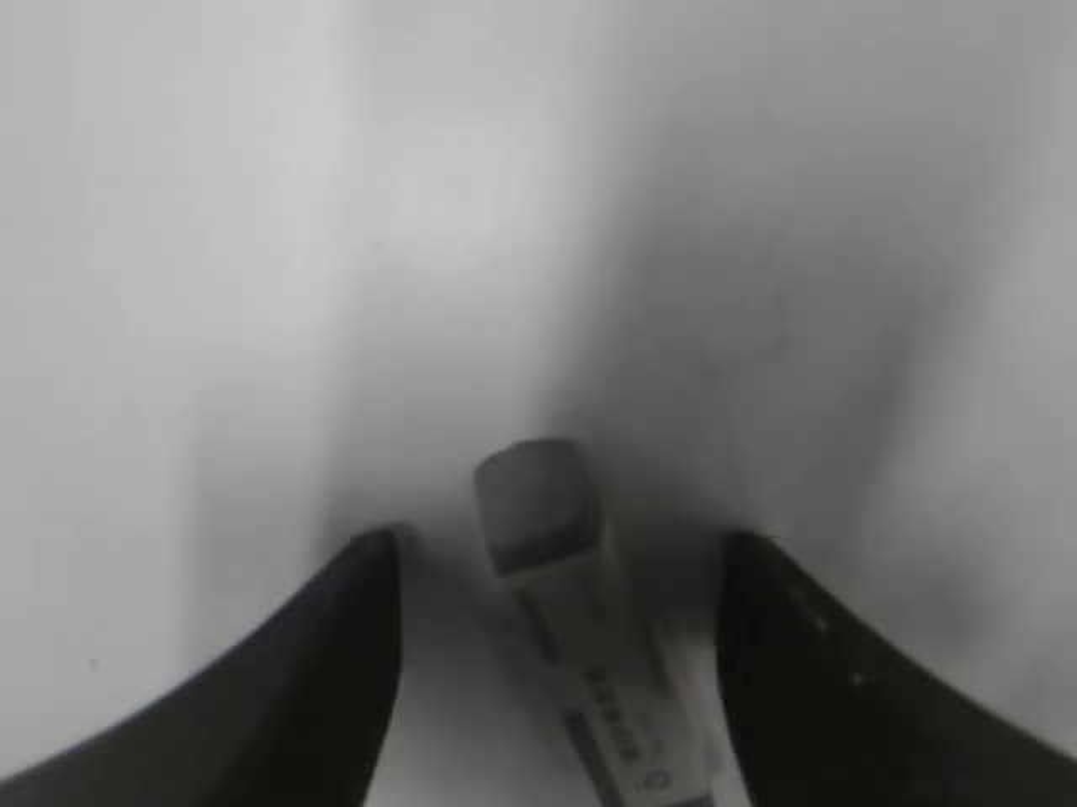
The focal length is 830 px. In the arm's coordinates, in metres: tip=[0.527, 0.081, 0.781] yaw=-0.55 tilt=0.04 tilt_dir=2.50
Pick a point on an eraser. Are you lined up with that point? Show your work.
Eraser: pixel (564, 589)
Where the gripper would land: (558, 618)
Error right in the picture ≈ 0.000 m
Error up in the picture ≈ 0.005 m
Picture right, in the arm's axes = (cos(yaw), sin(yaw)) = (cos(-0.55), sin(-0.55)) = (0.853, -0.523)
Picture up, in the arm's axes = (-sin(yaw), cos(yaw)) = (0.523, 0.853)
Move = error right × picture right + error up × picture up = 0.000 × (0.853, -0.523) + 0.005 × (0.523, 0.853) = (0.003, 0.004) m
Goal = tip + move = (0.527, 0.081) + (0.003, 0.004) = (0.530, 0.085) m
Distance to move = √(0.003² + 0.004²) = 0.005 m
Lined up (within 0.02 m)? 0.005 < 0.02, so yes
